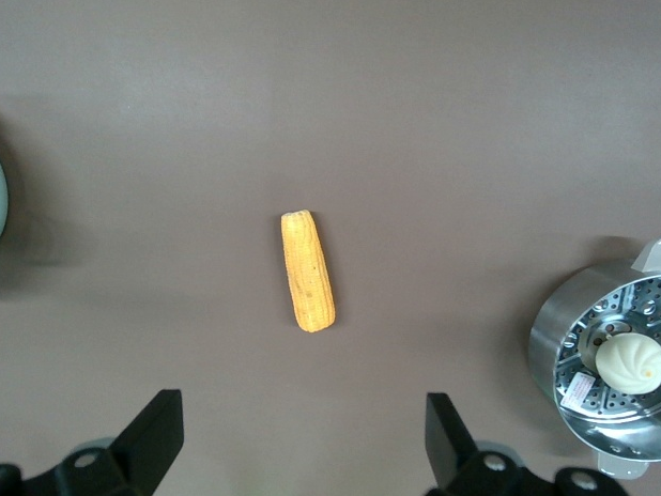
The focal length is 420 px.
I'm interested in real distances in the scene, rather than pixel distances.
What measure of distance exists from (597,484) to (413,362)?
49.1cm

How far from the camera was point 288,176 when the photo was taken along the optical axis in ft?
1.729

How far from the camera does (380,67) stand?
49.4 cm

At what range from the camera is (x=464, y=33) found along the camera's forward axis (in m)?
0.480

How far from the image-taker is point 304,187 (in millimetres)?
529

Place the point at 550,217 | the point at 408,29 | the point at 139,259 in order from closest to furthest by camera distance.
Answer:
the point at 408,29, the point at 550,217, the point at 139,259

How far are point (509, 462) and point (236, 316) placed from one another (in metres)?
0.502

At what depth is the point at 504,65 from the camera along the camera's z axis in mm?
485

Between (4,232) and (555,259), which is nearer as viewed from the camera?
(555,259)

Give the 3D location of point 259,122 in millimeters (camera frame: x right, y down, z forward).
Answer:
(-88, -156, 515)

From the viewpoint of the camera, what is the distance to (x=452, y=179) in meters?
0.515

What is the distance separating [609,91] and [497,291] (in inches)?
10.73

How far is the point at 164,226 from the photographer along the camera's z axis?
55.0cm

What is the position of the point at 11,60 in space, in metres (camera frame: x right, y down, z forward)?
(-0.397, -0.233, 0.517)

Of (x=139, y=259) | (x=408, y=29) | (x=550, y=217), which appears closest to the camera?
(x=408, y=29)

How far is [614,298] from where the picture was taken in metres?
0.530

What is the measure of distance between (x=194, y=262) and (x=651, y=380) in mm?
597

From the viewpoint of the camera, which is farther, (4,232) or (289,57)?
(4,232)

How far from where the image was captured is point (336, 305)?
0.558 meters

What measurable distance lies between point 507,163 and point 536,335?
0.224m

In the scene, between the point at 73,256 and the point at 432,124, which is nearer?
the point at 432,124

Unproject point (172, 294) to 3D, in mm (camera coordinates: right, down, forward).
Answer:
(-217, 64, 570)

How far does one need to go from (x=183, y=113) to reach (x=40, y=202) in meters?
0.233
